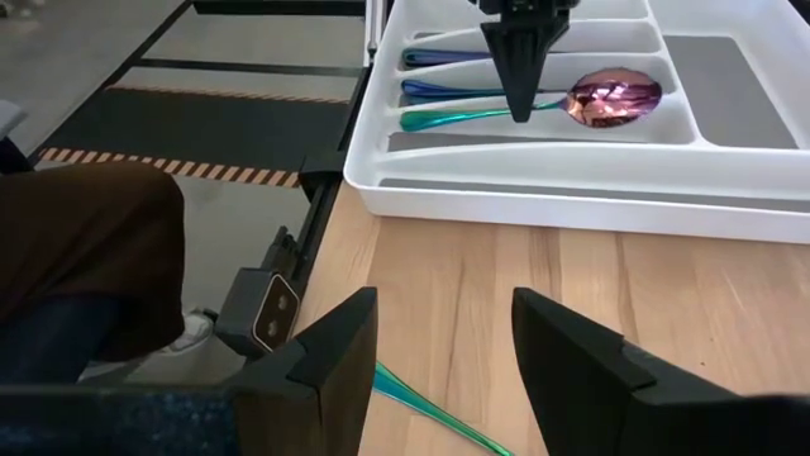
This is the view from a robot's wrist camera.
If you nudge a selection box from the spoon at column 618, row 98 to the teal handle at column 430, row 405 on this image using arrow keys, do you press left or right?
left

Which of the two gets the smaller horizontal pixel coordinate, the spoon at column 618, row 98 or the teal handle at column 430, row 405?
the teal handle

Taking the top-left corner as the origin, which would have the minimum y pixel coordinate, the spoon at column 618, row 98 or the teal handle at column 430, row 405?
the spoon

